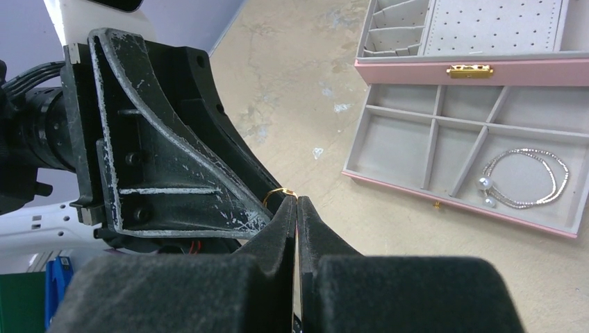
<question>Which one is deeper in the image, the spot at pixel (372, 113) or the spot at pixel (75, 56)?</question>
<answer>the spot at pixel (372, 113)</answer>
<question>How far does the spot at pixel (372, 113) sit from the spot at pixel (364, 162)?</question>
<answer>6.2 centimeters</answer>
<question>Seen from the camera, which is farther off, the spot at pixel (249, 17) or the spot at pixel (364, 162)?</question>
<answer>the spot at pixel (249, 17)</answer>
